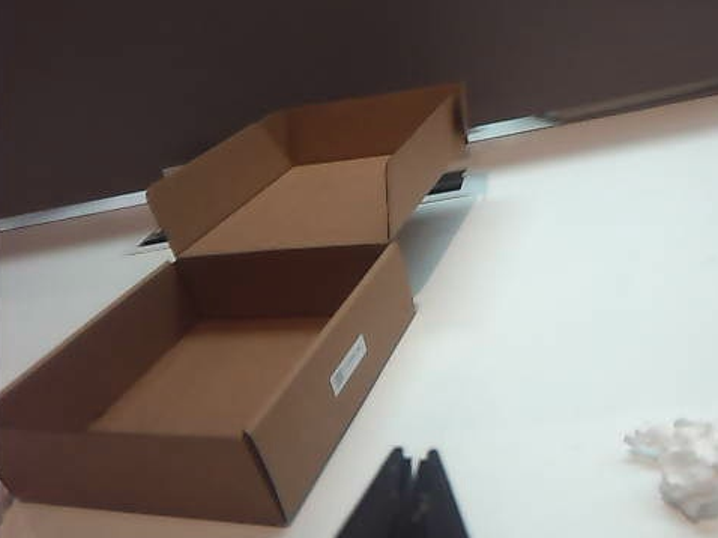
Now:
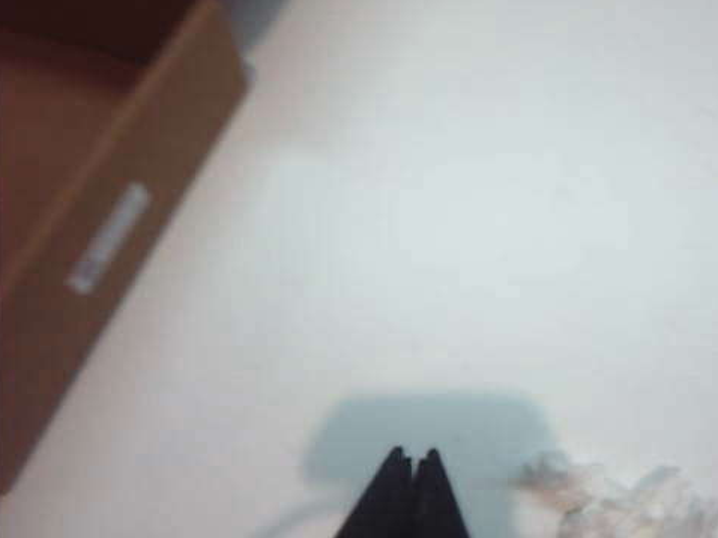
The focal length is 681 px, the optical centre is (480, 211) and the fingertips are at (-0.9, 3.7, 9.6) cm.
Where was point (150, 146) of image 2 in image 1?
[369, 317]
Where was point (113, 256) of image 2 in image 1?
[351, 380]
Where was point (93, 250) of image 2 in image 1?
[343, 368]
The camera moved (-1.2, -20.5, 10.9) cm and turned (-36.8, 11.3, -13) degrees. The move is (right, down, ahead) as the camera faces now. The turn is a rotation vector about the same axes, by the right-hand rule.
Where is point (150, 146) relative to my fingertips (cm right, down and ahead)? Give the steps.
In image 1: (369, 317)
Lens distortion: small
Corrected for the turn = (369, 317) rotated by (36.8, -11.3, 13) degrees = (227, -210)
Disparity in y = -210 − 146 = -356 px
Pixels from centre = -210 − 211 = -421 px
Depth = (focal length × move down − pixels from centre × move ahead) ÷ disparity = (681 × (-20.5) − (-421) × 10.9) ÷ (-356) = (-13960.5 − (-4588.9)) ÷ (-356) = -9371.6 ÷ (-356) = 26.3 cm
Right of the camera = (x − centre x) × depth ÷ focal length = (150 − 480) × 26.3 ÷ 681 = -12.7 cm
Down from the camera = (y − centre y) × depth ÷ focal length = (146 − 211) × 26.3 ÷ 681 = -2.5 cm
Offset = (right, down, depth) − fingertips = (-12.7, -2.5, 26.3) − (-0.9, 3.7, 9.6) = (-11.8, -6.2, 16.7) cm
Between the fingers? no
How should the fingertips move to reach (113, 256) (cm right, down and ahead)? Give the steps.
In image 1: (351, 380)
Lens distortion: small
Corrected for the turn = (351, 380) rotated by (36.8, -11.3, 13) degrees = (201, -135)
Disparity in y = -135 − 256 = -391 px
Pixels from centre = -135 − 211 = -346 px
Depth = (focal length × move down − pixels from centre × move ahead) ÷ disparity = (681 × (-20.5) − (-346) × 10.9) ÷ (-391) = (-13960.5 − (-3771.4)) ÷ (-391) = -10189.1 ÷ (-391) = 26.1 cm
Right of the camera ≈ -13.9 cm
Down from the camera ≈ 1.7 cm
Offset = (right, down, depth) − fingertips = (-13.9, 1.7, 26.1) − (-0.9, 3.7, 9.6) = (-13.0, -2.0, 16.5) cm
Between the fingers? no
